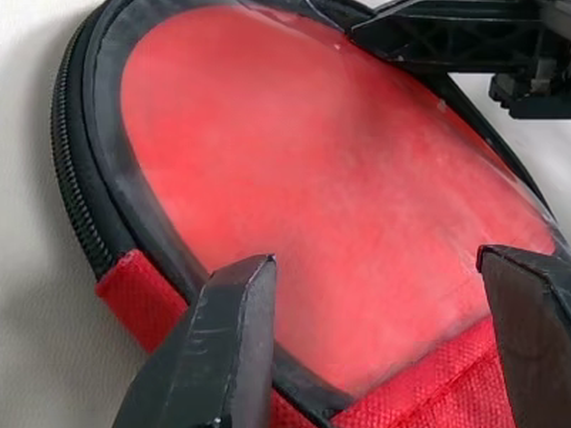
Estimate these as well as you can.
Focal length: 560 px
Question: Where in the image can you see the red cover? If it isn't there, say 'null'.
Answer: (x=322, y=150)

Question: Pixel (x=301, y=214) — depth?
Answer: 16.5 centimeters.

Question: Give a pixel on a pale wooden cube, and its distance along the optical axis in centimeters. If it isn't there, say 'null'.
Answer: null

